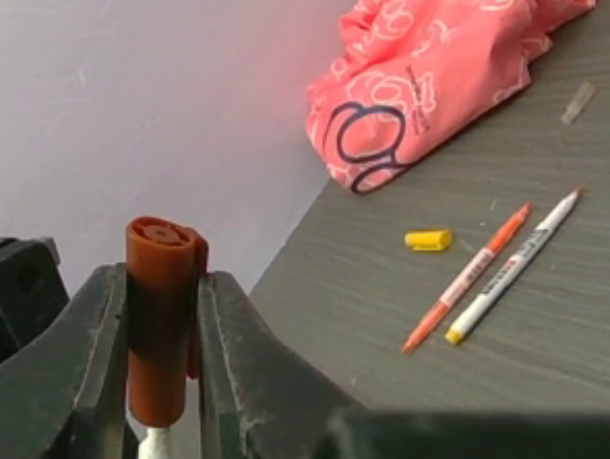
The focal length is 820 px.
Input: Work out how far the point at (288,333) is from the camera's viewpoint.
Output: 71.8 centimetres
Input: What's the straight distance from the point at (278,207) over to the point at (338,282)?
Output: 19.7 centimetres
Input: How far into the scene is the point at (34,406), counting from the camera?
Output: 8.0 centimetres
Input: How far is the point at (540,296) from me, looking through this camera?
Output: 54.0 centimetres
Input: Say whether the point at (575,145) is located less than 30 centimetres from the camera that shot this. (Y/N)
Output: N
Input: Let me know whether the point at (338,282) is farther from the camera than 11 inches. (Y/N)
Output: Y
